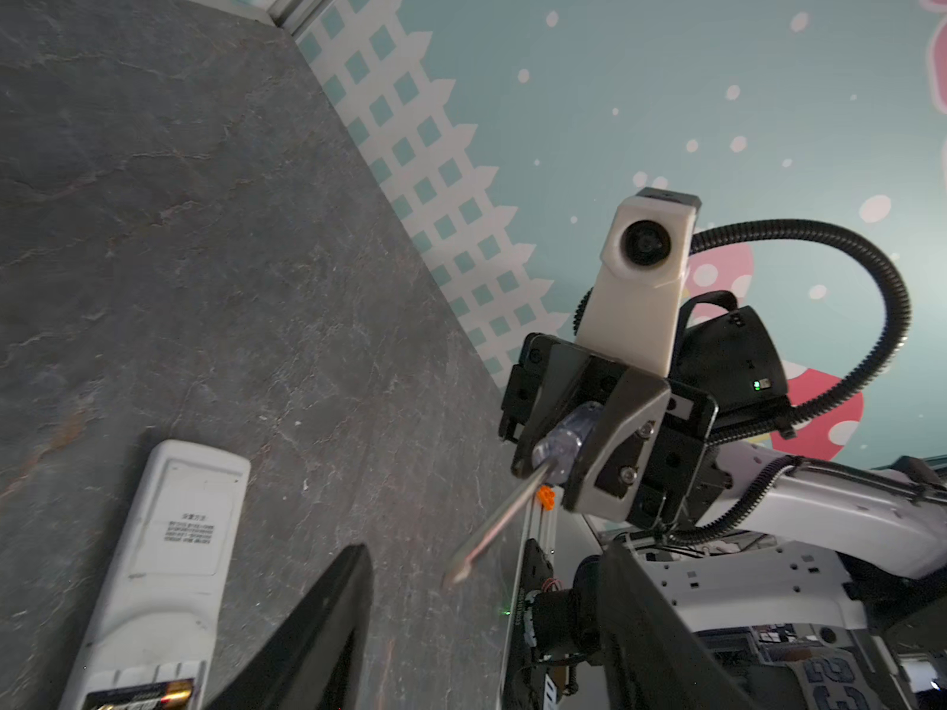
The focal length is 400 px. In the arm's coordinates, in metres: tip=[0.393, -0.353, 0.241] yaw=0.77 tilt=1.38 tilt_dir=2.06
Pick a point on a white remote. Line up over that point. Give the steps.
White remote: at (144, 659)
Where the gripper would land: (101, 666)
Gap right in the picture: about 0.016 m
Gap up in the picture: about 0.004 m
Picture right, in the arm's axes = (cos(yaw), sin(yaw)) = (cos(0.77), sin(0.77)) = (0.718, 0.696)
Picture up, in the arm's axes = (-sin(yaw), cos(yaw)) = (-0.696, 0.718)
Move = gap right * picture right + gap up * picture up = 0.016 * (0.718, 0.696) + 0.004 * (-0.696, 0.718) = (0.009, 0.014) m
Goal = tip + move = (0.393, -0.353) + (0.009, 0.014) = (0.402, -0.339) m
Distance to move = sqrt(0.009^2 + 0.014^2) = 0.017 m
Lined up before the move (within 0.02 m)? 0.017 < 0.02, so yes
